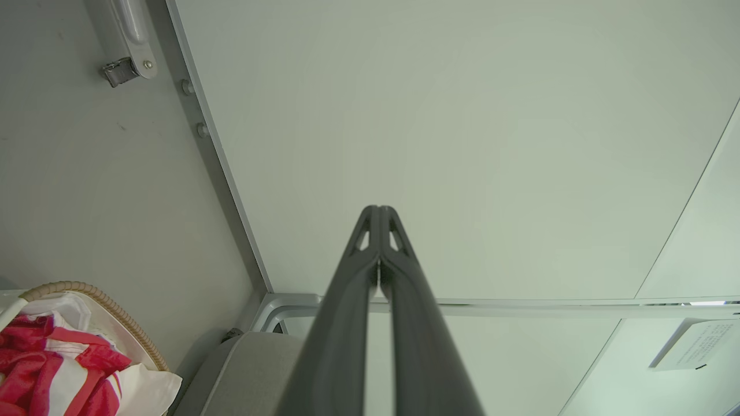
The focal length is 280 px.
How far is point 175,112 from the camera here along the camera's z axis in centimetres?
59.4

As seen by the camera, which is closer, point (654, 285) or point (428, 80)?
point (428, 80)

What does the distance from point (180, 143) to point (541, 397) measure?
4.852 ft

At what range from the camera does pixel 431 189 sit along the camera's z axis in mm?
646

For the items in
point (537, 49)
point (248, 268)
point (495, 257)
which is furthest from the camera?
point (248, 268)

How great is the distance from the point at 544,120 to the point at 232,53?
596 millimetres

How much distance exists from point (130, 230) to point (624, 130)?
2.983 ft

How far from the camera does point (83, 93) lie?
0.407 metres

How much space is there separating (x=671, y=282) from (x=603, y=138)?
516 millimetres

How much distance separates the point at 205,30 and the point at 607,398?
1696mm

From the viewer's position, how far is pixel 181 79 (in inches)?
23.74

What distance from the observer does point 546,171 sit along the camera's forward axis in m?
0.577

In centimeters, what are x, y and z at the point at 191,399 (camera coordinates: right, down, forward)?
(-35.5, 40.0, 54.7)

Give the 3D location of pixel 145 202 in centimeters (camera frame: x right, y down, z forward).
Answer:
(-41.8, 0.6, 52.1)

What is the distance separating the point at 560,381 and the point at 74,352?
1.336 metres

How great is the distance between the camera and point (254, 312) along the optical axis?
90.5 centimetres

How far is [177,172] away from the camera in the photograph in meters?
0.599

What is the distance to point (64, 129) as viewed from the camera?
1.255 feet

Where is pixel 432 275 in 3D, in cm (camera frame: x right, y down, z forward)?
(17.7, 21.3, 79.8)

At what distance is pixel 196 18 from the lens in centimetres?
49.6

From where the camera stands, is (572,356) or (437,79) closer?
(437,79)

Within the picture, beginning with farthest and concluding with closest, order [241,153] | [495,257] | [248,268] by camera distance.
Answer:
[248,268]
[495,257]
[241,153]

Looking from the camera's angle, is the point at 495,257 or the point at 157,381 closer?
the point at 157,381
